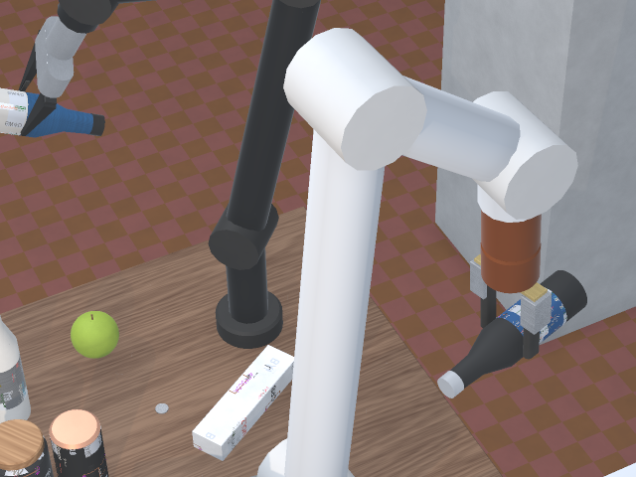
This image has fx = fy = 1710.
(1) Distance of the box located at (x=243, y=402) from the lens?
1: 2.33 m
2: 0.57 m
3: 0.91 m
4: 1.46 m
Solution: 1
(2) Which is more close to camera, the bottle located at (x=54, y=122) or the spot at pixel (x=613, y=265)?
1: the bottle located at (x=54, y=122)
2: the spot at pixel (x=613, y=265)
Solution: 1
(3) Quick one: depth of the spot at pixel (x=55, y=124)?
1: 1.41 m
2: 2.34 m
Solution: 2
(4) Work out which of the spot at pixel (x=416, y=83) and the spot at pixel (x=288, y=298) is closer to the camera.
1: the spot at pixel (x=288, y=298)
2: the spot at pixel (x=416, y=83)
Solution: 2
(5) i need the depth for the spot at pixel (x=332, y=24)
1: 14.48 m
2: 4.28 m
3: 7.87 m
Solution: 2
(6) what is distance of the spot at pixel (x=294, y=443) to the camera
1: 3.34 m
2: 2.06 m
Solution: 2
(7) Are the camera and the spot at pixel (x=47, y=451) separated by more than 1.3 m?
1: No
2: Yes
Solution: 2
